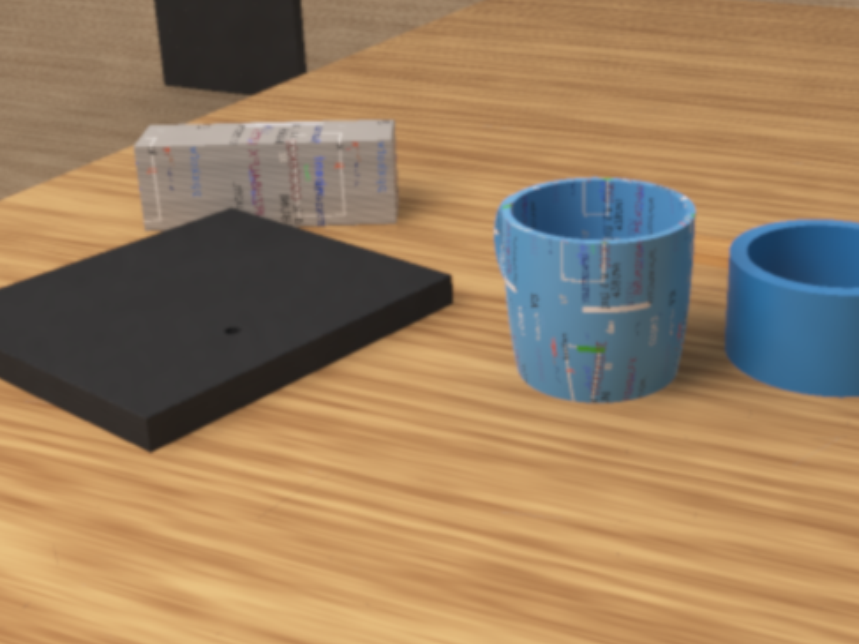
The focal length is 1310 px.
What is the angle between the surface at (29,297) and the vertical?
90 deg.
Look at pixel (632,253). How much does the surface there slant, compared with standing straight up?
0 deg.
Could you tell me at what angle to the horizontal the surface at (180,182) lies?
90 deg.
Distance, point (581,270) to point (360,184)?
10.1 inches.
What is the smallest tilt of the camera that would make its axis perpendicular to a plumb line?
25 deg.
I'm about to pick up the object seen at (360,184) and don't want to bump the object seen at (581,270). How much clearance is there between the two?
5.6 inches.
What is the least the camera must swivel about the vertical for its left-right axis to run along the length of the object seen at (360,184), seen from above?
1 deg.
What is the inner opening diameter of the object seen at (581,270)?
3.0 inches.
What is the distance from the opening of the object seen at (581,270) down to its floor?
2.8 inches.
